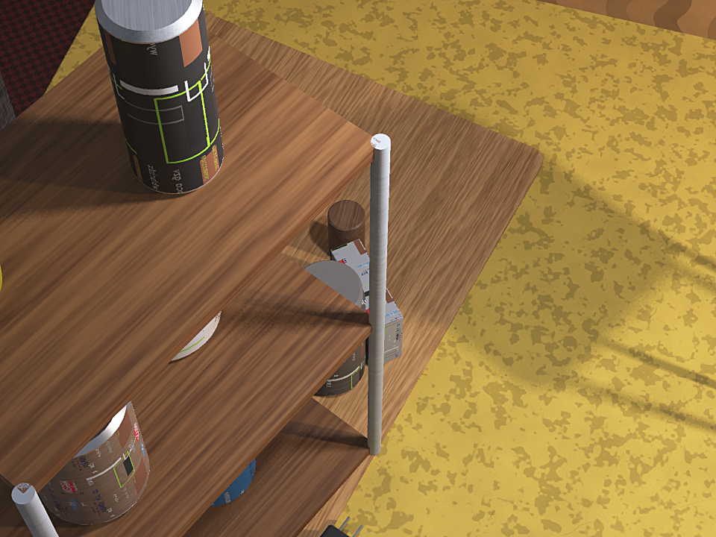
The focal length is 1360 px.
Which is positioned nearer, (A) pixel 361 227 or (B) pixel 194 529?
(B) pixel 194 529

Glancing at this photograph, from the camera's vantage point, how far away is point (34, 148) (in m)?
0.787

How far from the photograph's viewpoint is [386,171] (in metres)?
0.807

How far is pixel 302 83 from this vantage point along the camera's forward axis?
1.359 metres

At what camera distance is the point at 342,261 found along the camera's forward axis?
1.165 metres

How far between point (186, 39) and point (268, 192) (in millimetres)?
128

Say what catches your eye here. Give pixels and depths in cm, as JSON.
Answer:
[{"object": "cylinder", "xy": [345, 223], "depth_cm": 119.9}]

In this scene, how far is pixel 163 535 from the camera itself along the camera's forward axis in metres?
0.877

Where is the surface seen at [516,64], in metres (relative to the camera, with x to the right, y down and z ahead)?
(0.160, -0.206, 1.375)

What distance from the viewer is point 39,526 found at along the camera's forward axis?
69.5 cm

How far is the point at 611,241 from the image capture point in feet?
4.135

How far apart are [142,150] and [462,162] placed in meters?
0.612

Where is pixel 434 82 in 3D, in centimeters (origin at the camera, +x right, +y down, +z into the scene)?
(7.7, -18.7, 136.3)

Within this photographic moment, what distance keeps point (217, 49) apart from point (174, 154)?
118mm

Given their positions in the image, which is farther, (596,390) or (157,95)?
(596,390)

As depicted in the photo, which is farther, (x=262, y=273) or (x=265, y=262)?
(x=262, y=273)

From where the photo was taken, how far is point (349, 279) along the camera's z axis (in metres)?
1.081

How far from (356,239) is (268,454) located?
211mm
